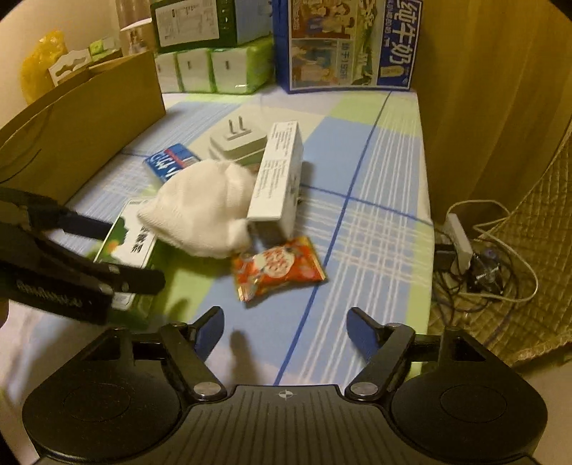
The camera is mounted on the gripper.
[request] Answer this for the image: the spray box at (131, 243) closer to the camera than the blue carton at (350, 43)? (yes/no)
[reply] Yes
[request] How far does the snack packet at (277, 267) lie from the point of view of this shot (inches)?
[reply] 7.7 in
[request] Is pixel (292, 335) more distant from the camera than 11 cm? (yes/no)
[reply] Yes
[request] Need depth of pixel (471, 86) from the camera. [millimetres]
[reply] 427 mm
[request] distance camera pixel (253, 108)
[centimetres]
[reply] 39.6 cm
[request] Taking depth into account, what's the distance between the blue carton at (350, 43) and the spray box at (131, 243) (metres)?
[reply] 0.472 m
